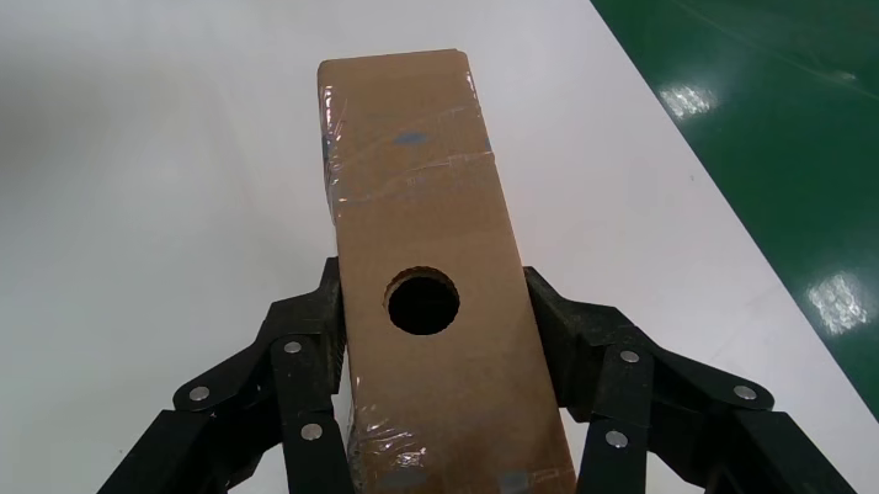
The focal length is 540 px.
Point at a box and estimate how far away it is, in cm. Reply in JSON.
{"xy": [445, 402], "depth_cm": 13.2}
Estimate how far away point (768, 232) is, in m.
1.335
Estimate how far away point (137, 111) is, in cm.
45.7
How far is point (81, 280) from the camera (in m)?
0.392
